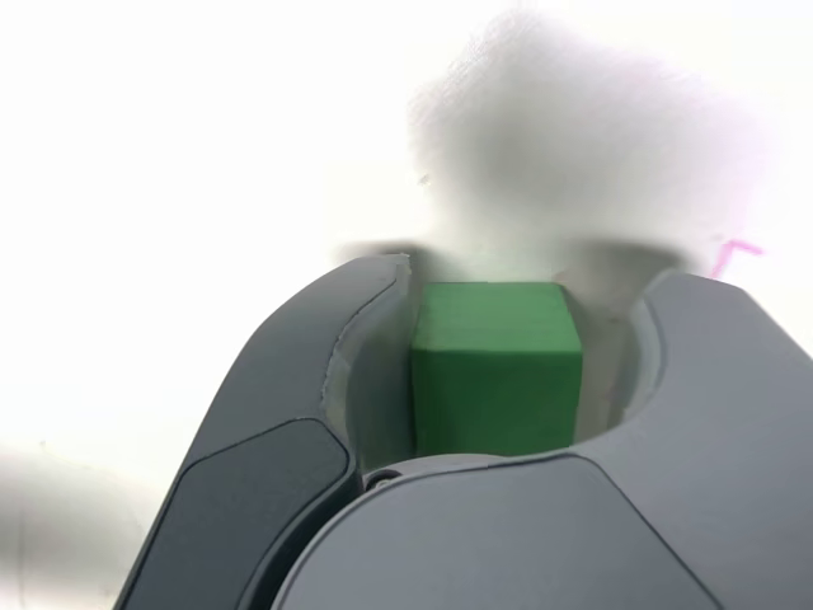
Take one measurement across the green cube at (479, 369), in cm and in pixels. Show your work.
Physical size ≈ 4.0 cm
Edge pixels: (412, 369), (581, 369)
Apparent size = 581 - 412 = 169 px
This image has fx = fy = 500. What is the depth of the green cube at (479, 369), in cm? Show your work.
Depth = focal length * physical size / apparent size = 500 * 4.0 / 169 = 11.8 cm
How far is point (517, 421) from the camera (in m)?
0.12
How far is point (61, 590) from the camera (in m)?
0.27
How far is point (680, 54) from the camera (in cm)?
11.7
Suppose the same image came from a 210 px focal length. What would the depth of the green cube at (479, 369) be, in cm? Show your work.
Depth = focal length * physical size / apparent size = 210 * 4.0 / 169 = 5.0 cm
